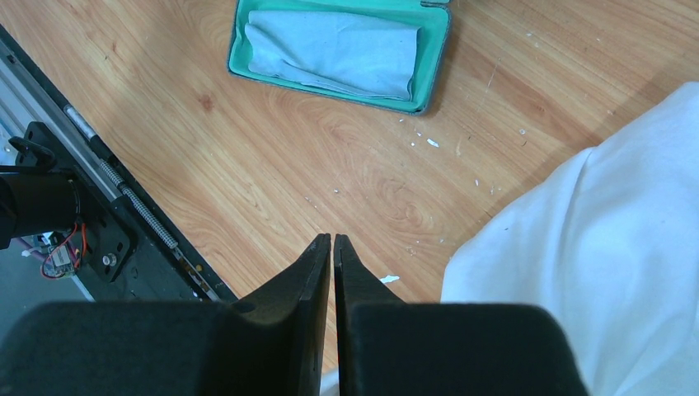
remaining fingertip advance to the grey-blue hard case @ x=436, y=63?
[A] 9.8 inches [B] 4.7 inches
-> [B] 4.7 inches
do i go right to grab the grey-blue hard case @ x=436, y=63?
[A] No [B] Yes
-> [B] Yes
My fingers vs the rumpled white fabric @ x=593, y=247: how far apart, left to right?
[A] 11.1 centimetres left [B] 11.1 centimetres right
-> [B] 11.1 centimetres right
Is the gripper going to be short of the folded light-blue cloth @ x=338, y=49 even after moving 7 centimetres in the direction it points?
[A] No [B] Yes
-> [B] Yes
